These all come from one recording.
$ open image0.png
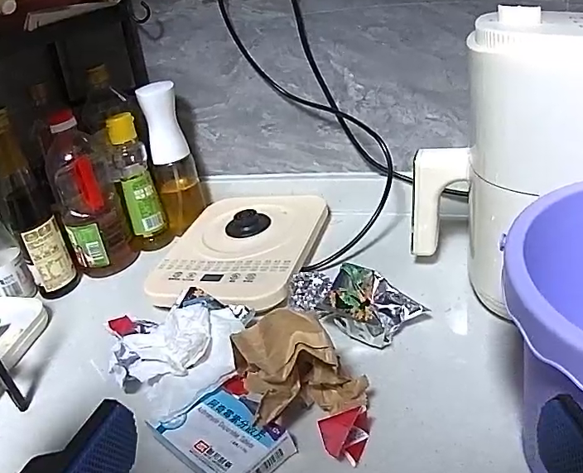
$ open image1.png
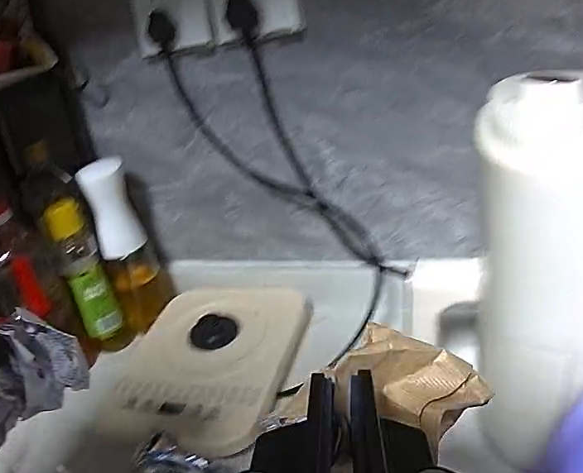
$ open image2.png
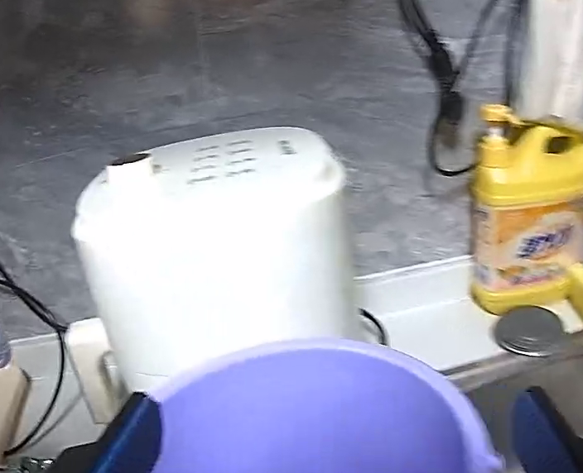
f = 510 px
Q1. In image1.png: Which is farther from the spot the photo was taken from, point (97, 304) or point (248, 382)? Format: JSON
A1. {"answer": "point (97, 304)"}

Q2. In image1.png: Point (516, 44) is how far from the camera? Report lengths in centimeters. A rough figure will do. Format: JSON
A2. {"answer_cm": 39}

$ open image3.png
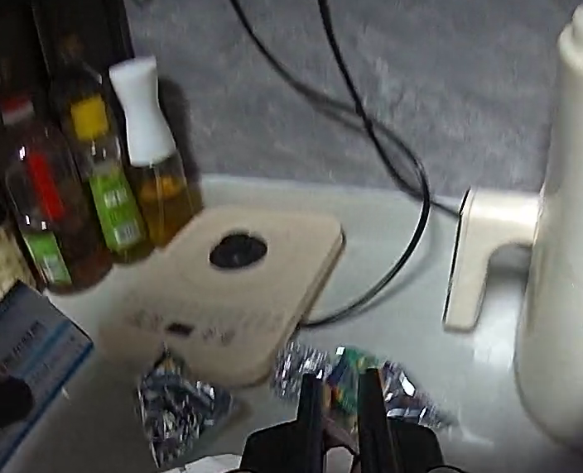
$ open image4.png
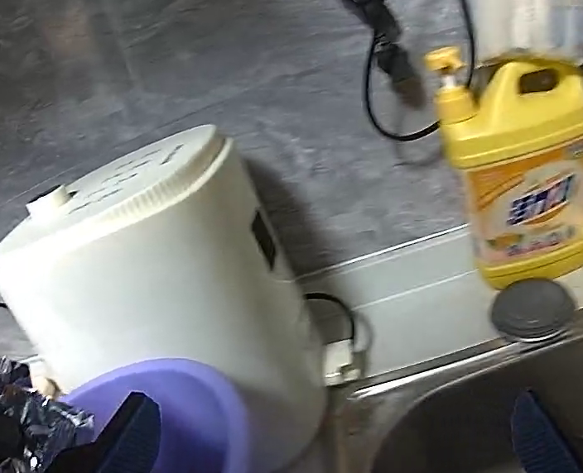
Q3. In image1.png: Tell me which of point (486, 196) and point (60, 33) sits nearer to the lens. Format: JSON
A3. {"answer": "point (486, 196)"}

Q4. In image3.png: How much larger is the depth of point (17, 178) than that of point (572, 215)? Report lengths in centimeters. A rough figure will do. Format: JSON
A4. {"answer_cm": 23}

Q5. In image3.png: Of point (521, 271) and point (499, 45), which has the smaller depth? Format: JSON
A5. {"answer": "point (499, 45)"}

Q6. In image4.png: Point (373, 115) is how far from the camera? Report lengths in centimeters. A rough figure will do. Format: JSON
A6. {"answer_cm": 49}

